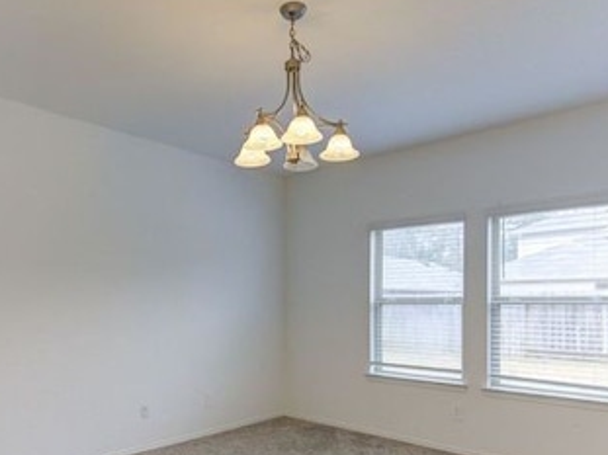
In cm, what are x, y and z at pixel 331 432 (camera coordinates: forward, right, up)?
(488, 24, -190)

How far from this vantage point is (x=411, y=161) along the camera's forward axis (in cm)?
499

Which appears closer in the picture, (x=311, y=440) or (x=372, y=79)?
(x=372, y=79)

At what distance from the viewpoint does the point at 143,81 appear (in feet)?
11.0

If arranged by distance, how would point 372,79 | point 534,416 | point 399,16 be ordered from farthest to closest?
point 534,416
point 372,79
point 399,16

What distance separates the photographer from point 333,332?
5286mm

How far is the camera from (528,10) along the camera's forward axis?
2.83 m

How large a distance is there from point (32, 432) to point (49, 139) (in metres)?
2.08

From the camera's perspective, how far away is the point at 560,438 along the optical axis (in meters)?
3.98

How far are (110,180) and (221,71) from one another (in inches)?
57.4

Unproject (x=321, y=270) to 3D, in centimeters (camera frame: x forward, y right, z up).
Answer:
(546, 14, -45)

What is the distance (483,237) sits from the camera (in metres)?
4.51

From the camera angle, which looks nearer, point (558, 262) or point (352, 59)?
point (352, 59)

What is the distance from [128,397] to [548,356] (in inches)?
126

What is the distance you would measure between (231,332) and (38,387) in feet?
6.53

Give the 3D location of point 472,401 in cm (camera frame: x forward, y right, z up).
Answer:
(440, 131, -140)

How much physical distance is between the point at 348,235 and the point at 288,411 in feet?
6.34

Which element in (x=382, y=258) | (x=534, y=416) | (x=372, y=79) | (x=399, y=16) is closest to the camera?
(x=399, y=16)

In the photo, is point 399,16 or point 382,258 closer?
point 399,16

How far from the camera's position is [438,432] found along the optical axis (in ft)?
14.8

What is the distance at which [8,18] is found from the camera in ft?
8.48

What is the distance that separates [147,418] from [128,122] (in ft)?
7.79

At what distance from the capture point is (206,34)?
283cm
